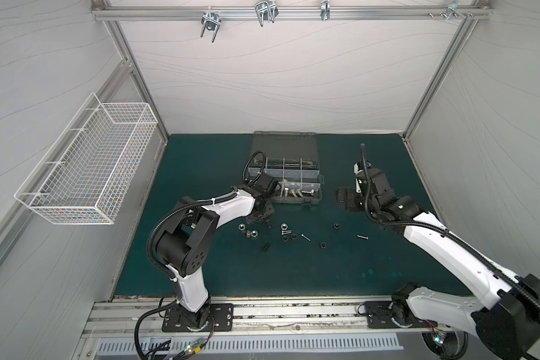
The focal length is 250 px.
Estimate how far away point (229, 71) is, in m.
1.01
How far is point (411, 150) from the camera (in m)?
1.26
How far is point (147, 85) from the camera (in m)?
1.06
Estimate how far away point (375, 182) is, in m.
0.60
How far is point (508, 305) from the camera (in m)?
0.39
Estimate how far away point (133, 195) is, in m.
1.05
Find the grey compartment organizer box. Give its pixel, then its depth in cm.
(294, 158), 109.9 cm
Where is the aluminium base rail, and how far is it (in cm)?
(336, 318), 76.6 cm
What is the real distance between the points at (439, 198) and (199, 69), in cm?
111.4
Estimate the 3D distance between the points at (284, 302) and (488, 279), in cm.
54.5
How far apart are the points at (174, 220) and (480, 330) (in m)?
0.59
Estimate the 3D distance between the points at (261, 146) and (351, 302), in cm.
72.3
